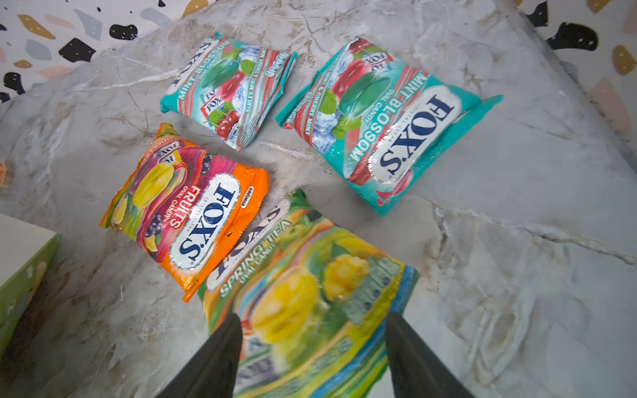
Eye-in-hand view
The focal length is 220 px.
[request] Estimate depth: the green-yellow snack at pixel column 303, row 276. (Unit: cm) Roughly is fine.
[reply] 15 centimetres.
